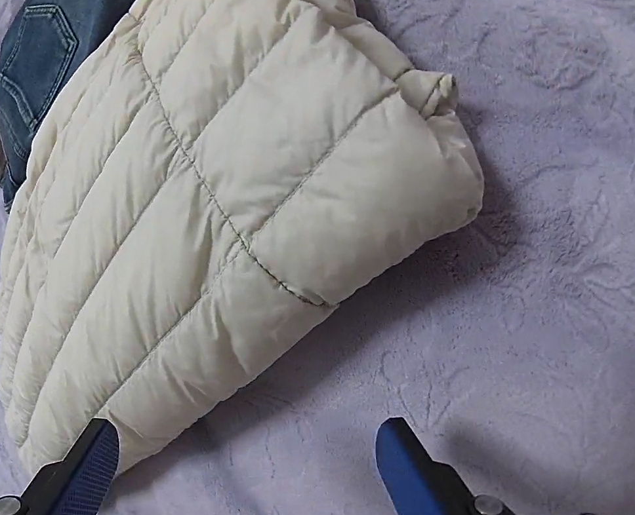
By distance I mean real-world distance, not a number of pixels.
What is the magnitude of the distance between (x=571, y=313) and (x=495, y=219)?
1.50 inches

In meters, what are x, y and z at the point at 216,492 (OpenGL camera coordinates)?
(-0.050, -0.122, -0.180)

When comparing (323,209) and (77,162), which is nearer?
(323,209)

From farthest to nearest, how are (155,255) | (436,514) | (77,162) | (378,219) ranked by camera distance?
1. (77,162)
2. (155,255)
3. (378,219)
4. (436,514)

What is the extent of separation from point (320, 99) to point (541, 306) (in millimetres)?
88

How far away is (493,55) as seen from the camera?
12.5cm

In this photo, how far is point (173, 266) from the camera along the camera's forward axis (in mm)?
130

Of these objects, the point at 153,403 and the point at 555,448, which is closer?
the point at 555,448

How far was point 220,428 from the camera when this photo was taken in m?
0.184

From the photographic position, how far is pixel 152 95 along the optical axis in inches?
5.69

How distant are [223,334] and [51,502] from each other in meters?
0.076

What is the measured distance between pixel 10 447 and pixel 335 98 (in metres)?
0.693

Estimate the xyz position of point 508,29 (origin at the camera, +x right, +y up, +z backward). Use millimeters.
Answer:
(74, 86, -121)

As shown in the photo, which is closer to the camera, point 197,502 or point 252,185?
point 252,185

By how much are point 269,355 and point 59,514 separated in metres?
0.083

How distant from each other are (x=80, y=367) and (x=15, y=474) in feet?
1.816

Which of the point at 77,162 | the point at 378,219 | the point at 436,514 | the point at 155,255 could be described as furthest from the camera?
the point at 77,162

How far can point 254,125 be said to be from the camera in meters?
0.113

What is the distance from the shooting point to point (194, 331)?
13.0cm

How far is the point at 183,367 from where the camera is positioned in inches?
5.38

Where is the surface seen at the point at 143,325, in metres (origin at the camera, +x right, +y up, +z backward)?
(-0.065, -0.025, -0.140)

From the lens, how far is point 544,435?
104 mm

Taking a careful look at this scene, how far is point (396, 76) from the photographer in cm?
11.5
